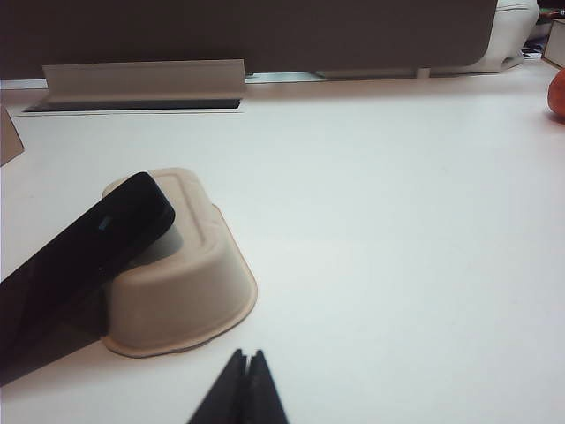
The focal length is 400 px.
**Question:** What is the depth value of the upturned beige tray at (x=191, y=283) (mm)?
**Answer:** Its depth is about 264 millimeters.

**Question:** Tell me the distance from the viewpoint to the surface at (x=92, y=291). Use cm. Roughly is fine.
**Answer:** Roughly 25 centimeters from the viewpoint.

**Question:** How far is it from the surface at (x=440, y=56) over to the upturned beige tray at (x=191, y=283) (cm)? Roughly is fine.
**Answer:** That's roughly 65 centimeters.

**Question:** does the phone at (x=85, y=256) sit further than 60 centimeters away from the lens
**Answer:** no

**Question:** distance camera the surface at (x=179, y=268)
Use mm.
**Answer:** I'd say 260 millimeters.

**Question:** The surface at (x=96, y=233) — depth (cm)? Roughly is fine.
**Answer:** About 29 centimeters from the camera.

